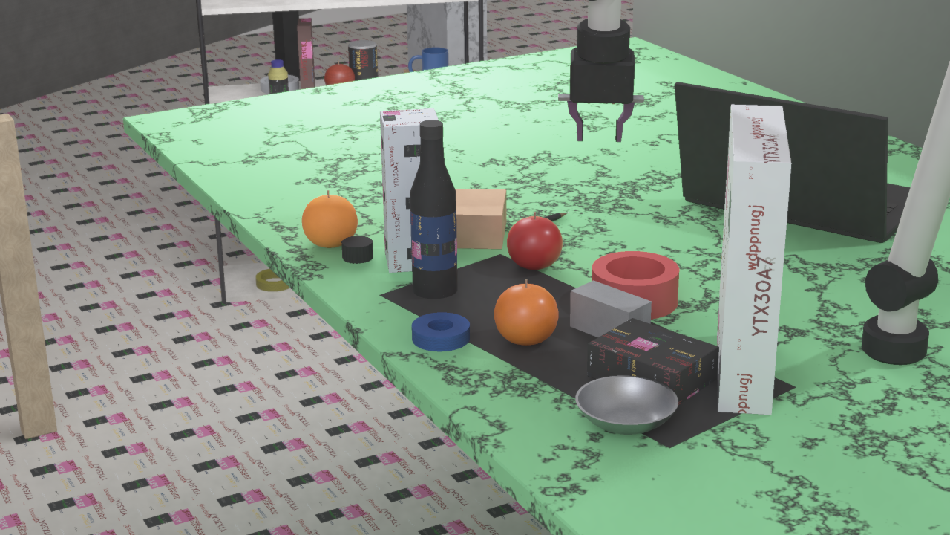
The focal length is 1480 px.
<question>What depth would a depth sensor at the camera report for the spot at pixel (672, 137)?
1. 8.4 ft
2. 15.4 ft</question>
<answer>1. 8.4 ft</answer>
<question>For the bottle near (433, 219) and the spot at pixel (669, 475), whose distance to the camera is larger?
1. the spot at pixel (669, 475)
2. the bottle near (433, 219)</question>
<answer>2. the bottle near (433, 219)</answer>
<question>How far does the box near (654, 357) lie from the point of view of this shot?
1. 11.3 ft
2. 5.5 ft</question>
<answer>2. 5.5 ft</answer>
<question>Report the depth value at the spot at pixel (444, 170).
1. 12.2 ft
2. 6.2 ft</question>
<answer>2. 6.2 ft</answer>
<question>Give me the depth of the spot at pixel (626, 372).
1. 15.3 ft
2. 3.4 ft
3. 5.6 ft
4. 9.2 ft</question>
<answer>3. 5.6 ft</answer>
